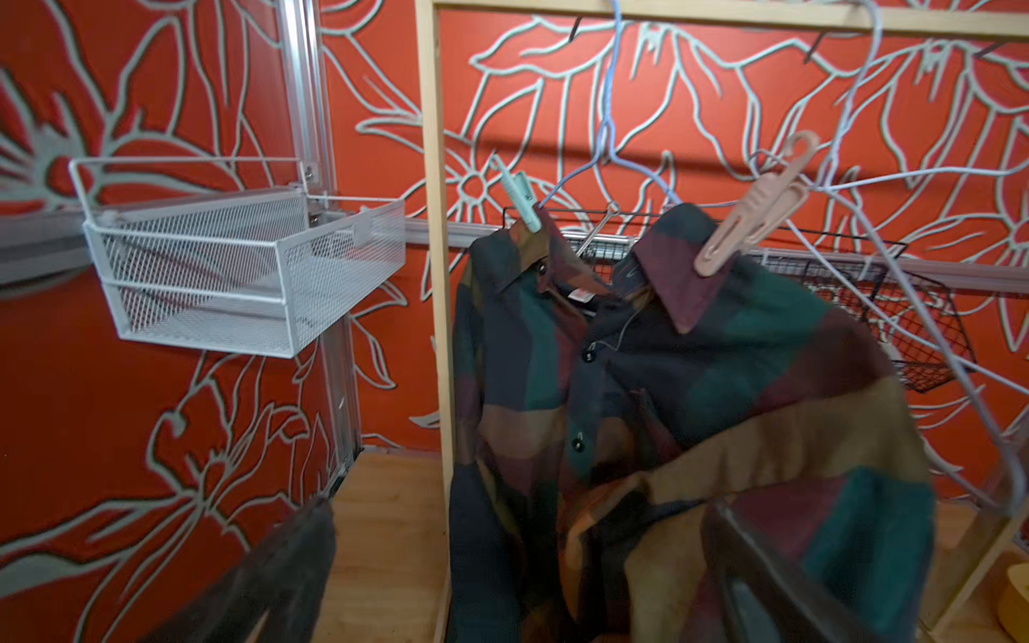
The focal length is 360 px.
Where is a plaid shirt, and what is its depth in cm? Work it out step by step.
Location: (666, 389)
Edges: (457, 426), (912, 420)
Size in the image = √((912 − 457)² + (426 − 420)²) = 455 px
Real size ≈ 34.7 cm
Depth = focal length × real size ÷ size in the image = 360 × 34.7 ÷ 455 = 27.5 cm
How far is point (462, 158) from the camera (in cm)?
51.6
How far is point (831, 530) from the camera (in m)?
0.14
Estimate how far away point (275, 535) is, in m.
0.08
